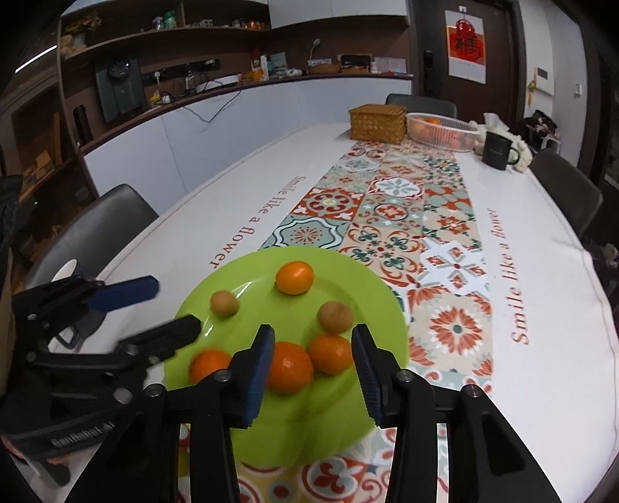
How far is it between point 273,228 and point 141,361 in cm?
27.2

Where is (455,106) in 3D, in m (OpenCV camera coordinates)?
(0.673, -0.755, 0.790)

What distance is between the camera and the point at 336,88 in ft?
4.485

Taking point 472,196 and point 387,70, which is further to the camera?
point 387,70

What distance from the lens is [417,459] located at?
0.039m

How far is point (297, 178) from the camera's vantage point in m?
0.456

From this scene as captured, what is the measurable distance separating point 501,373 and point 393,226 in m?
0.230

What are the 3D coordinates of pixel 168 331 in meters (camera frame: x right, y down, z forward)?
(-0.074, 0.033, 0.103)

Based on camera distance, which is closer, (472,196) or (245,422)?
(245,422)

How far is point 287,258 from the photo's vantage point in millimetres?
259

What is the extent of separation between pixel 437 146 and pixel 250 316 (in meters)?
0.680

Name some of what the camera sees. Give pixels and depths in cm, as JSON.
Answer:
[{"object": "wicker box", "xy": [377, 122], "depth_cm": 57.4}]

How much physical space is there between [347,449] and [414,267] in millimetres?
200

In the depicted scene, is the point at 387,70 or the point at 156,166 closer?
the point at 156,166

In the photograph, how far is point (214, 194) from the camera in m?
0.456

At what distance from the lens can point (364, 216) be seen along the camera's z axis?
0.337 metres

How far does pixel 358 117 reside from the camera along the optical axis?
1.916 feet

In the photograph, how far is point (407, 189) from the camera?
388 mm
